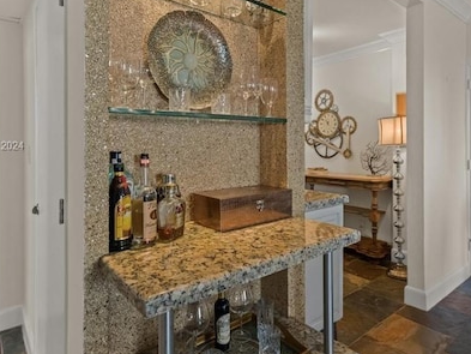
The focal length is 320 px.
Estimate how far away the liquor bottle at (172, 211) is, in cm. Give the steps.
Edges: (171, 174), (171, 240)
Real size ≈ 19.6 cm
Apparent size = 240 − 174 = 66 px
Depth = focal length × real size / apparent size = 320 × 19.6 / 66 = 95.0 cm
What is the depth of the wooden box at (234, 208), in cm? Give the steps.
Edges: (190, 214), (292, 202)
Real size ≈ 34.2 cm
Apparent size = √((292 − 190)² + (214 − 202)²) = 103 px
Depth = focal length × real size / apparent size = 320 × 34.2 / 103 = 106.3 cm
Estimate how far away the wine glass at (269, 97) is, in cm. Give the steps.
Edges: (269, 78), (268, 117)
Real size ≈ 15.5 cm
Apparent size = √((269 − 268)² + (117 − 78)²) = 39 px
Depth = focal length × real size / apparent size = 320 × 15.5 / 39 = 127.2 cm
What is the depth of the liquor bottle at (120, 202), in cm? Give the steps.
Edges: (120, 162), (120, 251)
Real size ≈ 23.7 cm
Apparent size = 251 − 162 = 89 px
Depth = focal length × real size / apparent size = 320 × 23.7 / 89 = 85.2 cm
